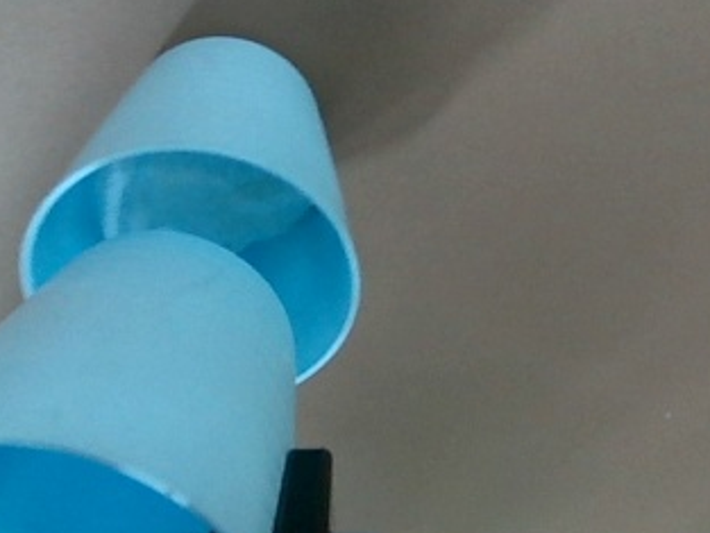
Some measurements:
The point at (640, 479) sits 36.9 cm from the camera.
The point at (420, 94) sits 26.1 cm from the camera.
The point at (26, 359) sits 12.8 cm from the camera.
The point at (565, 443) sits 35.5 cm from the camera.
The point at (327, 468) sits 15.5 cm from the camera.
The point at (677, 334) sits 32.3 cm from the camera.
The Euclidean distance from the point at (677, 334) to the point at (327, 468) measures 20.7 cm.
